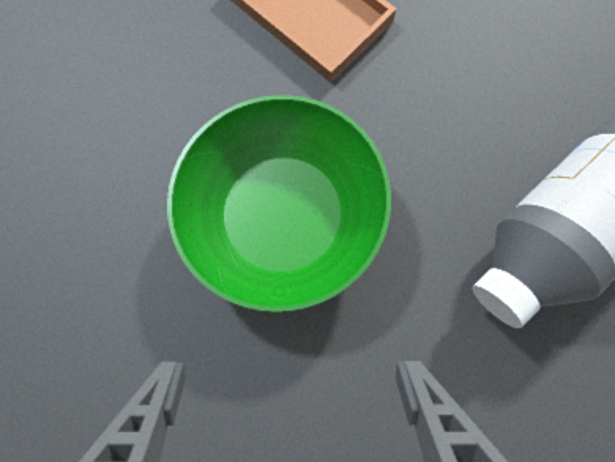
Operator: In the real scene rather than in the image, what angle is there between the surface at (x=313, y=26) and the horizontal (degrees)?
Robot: 0 degrees
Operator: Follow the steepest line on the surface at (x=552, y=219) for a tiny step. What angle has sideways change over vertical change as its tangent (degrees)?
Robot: 58 degrees
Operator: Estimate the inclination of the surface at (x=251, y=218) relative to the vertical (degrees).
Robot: 90 degrees
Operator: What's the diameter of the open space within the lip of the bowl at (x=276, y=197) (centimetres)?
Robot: 11.9 cm
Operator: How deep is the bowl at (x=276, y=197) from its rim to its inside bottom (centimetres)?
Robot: 3.4 cm
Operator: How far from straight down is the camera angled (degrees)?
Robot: 13 degrees
